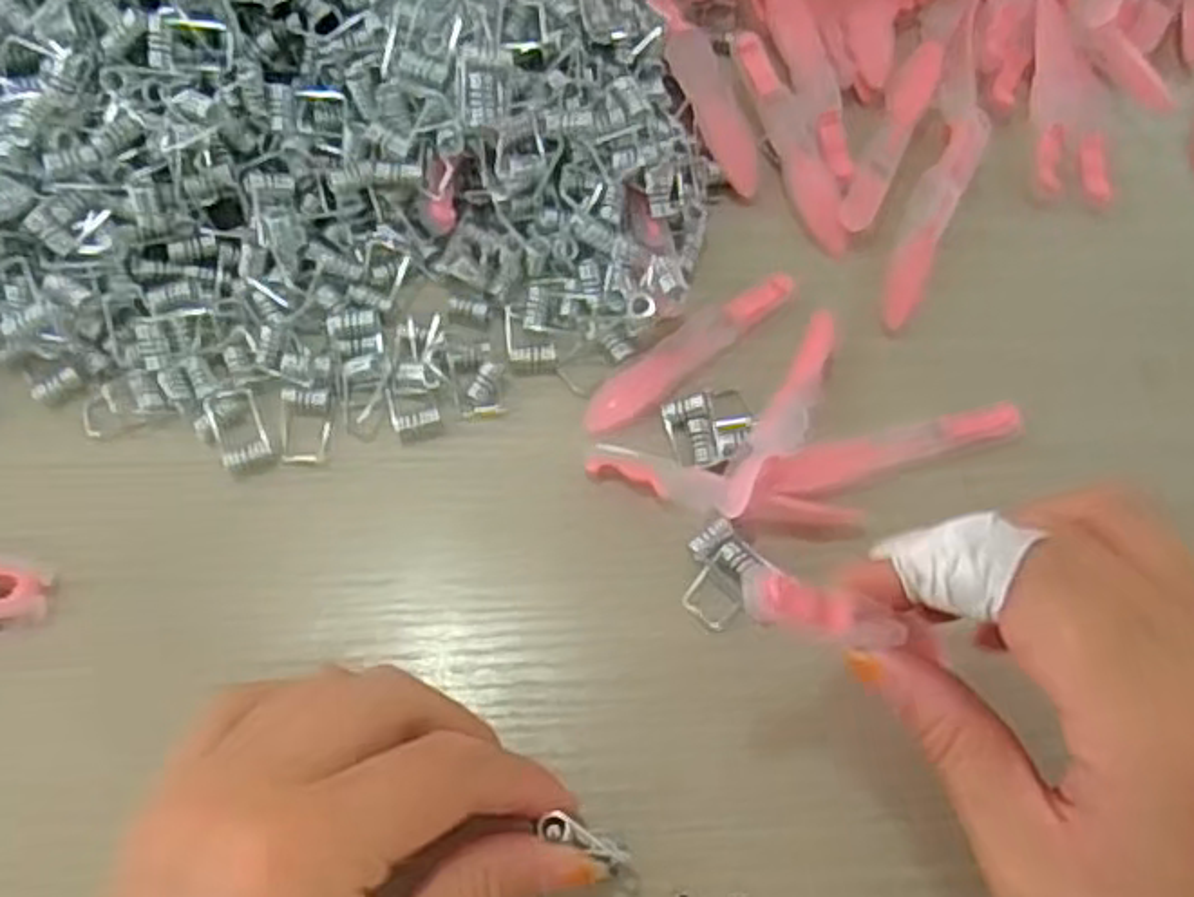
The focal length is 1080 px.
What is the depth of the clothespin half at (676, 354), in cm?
32.9
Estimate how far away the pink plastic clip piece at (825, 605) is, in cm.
23.0
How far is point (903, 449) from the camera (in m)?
0.306
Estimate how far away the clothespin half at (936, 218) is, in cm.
34.5
